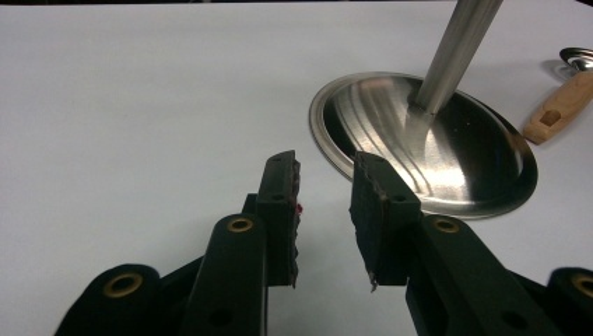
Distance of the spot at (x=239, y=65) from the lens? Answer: 9.6 inches.
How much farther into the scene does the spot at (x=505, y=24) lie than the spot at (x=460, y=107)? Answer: 6.9 inches.
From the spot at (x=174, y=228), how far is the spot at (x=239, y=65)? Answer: 6.1 inches.
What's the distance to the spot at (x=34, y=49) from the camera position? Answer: 9.1 inches.
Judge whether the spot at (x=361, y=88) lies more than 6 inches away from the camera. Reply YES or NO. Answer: YES.
